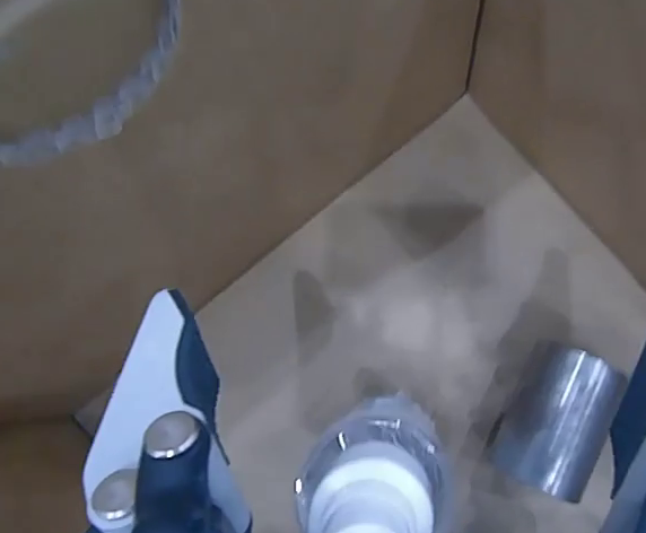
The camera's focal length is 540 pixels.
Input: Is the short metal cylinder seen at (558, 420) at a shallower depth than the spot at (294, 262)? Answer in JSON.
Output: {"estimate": true}
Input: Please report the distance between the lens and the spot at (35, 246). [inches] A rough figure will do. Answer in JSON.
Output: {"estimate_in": 6}
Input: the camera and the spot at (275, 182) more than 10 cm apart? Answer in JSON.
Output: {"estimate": true}
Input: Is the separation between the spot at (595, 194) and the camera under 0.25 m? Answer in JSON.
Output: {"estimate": true}
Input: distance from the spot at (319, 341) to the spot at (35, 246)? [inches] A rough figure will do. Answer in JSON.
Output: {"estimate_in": 5}
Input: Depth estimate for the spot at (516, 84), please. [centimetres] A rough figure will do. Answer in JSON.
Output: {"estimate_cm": 19}
